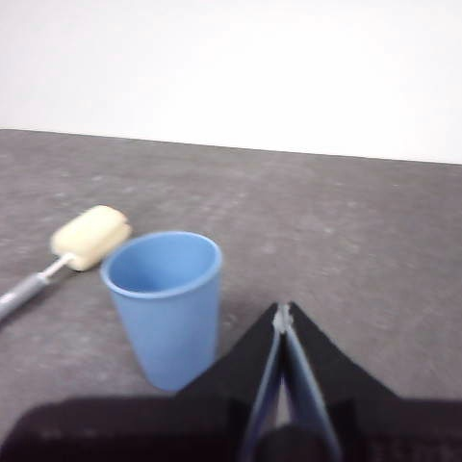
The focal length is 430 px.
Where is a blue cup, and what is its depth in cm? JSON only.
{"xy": [162, 278], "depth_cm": 35.7}
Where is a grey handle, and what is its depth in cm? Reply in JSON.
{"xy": [31, 286], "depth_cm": 43.2}
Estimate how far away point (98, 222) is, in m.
0.488
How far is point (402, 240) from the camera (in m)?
0.525
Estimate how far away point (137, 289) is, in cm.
33.9
